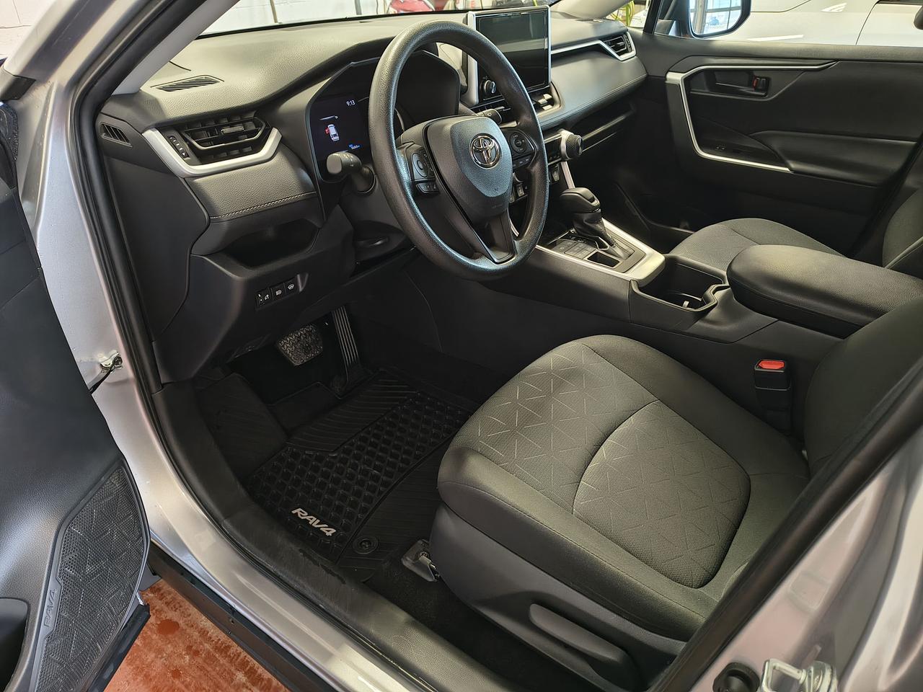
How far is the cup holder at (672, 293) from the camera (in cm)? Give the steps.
Opposite edges: (629, 288), (728, 288)
Physical size ~ 19.1 cm
Size in pixels = 728 - 629 = 99 px
Focal length ~ 640 px
Depth = focal length * physical size / size in pixels = 640 * 19.1 / 99 = 123.5 cm
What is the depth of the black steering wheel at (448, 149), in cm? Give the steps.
Opposite edges: (413, 24), (498, 278)
Physical size ~ 39.6 cm
Size in pixels = sqrt((498 - 413)**2 + (278 - 24)**2) = 268 px
Depth = focal length * physical size / size in pixels = 640 * 39.6 / 268 = 94.6 cm
